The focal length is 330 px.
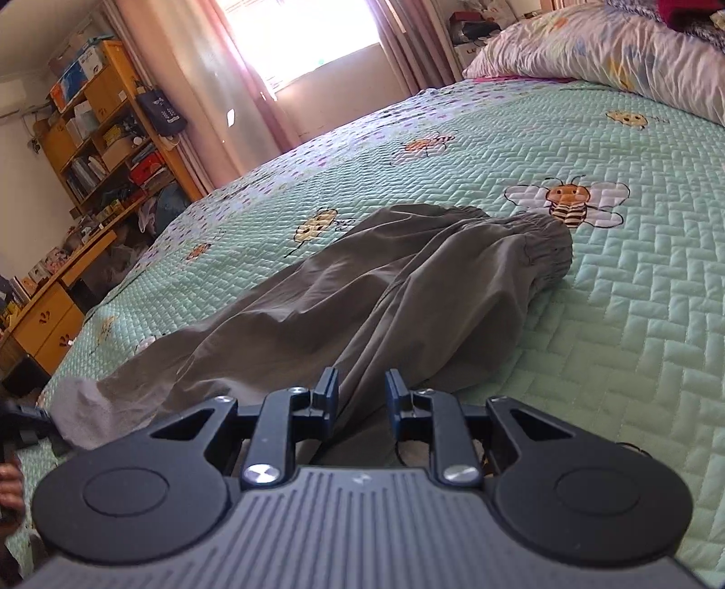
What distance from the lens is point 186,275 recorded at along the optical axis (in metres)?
0.63

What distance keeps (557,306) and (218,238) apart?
0.76 m

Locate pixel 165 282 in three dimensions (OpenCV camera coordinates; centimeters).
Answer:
(-45.4, -2.8, 68.2)

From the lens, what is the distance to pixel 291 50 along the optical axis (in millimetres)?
1959

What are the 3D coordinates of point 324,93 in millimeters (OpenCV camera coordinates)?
(-283, -1457, 2128)

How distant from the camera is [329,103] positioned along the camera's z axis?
2174mm

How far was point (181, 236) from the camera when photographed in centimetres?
111.1

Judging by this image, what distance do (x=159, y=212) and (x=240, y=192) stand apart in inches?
53.76

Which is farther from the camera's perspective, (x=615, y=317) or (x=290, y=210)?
(x=290, y=210)

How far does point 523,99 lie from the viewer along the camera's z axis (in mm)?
691

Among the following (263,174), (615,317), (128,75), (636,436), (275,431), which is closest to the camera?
(275,431)

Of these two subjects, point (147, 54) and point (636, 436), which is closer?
point (636, 436)

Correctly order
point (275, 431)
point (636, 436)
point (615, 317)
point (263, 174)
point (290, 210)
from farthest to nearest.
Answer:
point (263, 174)
point (290, 210)
point (615, 317)
point (636, 436)
point (275, 431)

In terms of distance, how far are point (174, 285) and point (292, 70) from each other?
2.15 m

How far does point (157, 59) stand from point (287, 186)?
206.4 cm

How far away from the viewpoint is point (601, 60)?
0.49 meters

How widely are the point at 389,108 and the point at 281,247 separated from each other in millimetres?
1131

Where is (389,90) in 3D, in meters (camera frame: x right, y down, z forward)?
(0.186, -1.475, 2.125)

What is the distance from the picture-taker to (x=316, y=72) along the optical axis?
2041 mm

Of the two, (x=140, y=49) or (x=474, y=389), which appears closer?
(x=474, y=389)

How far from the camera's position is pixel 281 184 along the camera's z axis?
3.125ft

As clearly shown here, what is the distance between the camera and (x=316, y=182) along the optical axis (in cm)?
74.0

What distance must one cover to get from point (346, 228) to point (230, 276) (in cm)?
21.0
